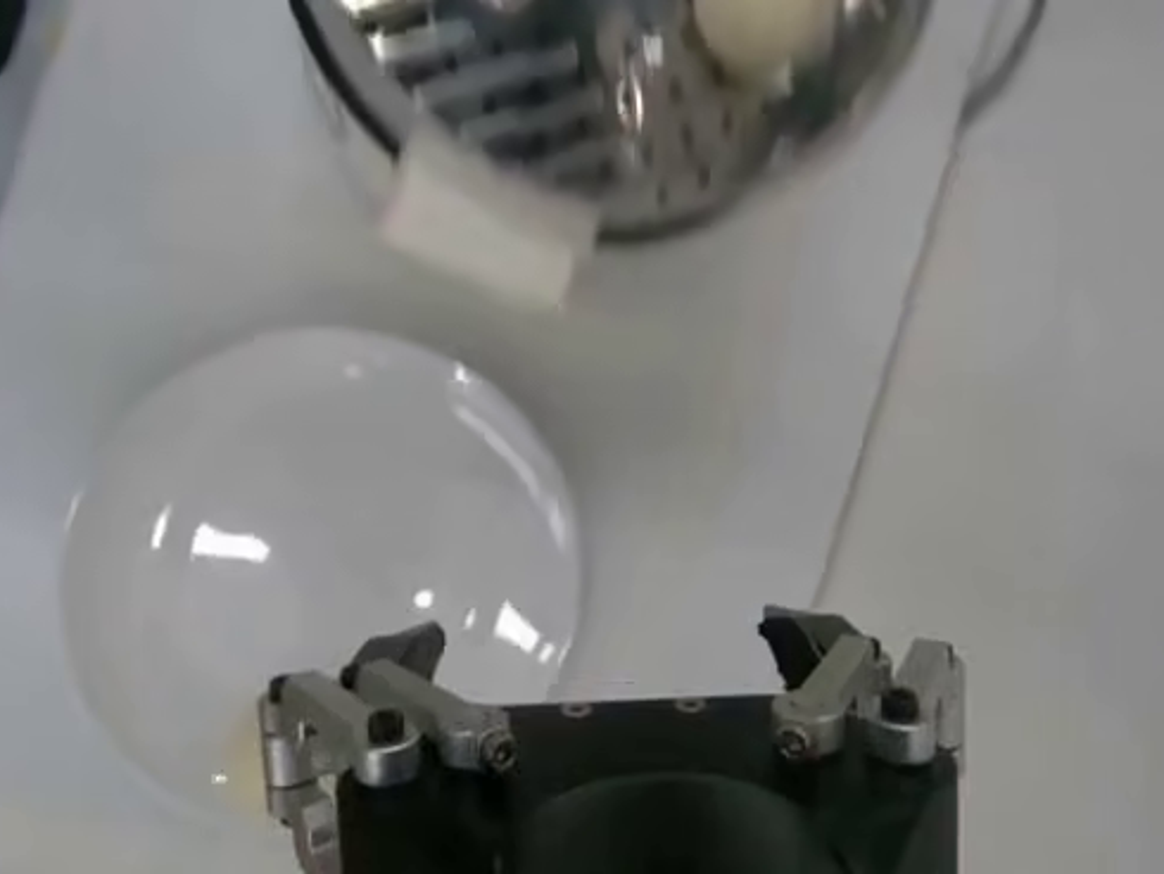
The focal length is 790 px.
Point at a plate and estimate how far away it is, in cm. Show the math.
Location: (321, 571)
Edge pixels: (73, 637), (554, 460)
Apparent size = √((554 − 73)² + (637 − 460)²) = 513 px
True size ≈ 31.2 cm
Depth = focal length × true size / apparent size = 790 × 31.2 / 513 = 48.0 cm
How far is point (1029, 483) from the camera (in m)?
0.66
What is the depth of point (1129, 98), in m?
0.66
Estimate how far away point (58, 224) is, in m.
0.45
